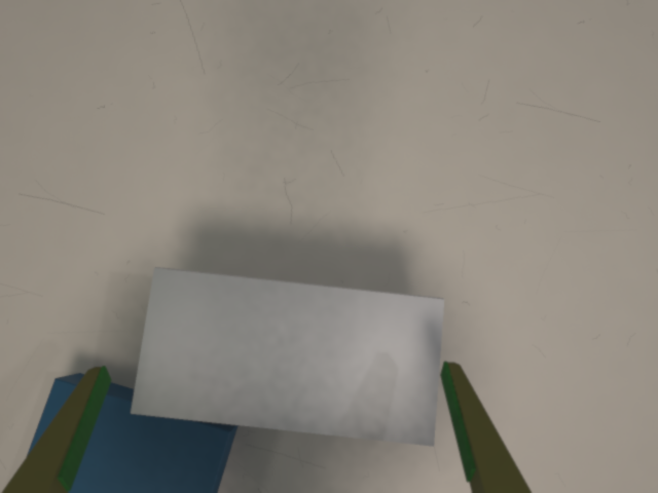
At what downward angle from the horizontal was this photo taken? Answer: 81 deg
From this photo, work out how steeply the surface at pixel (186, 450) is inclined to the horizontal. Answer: 0 deg
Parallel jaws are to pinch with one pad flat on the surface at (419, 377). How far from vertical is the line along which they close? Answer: 0 deg
